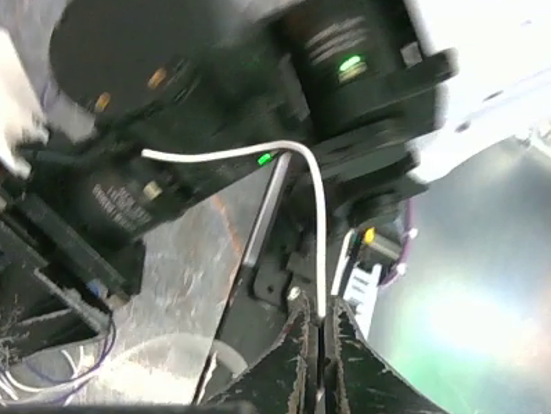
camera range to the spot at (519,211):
0.63 metres.
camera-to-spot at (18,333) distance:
0.30 metres.
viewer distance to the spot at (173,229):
0.44 metres.
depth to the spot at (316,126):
0.25 metres.
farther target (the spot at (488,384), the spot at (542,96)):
The spot at (488,384).
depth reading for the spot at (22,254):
0.27 metres.
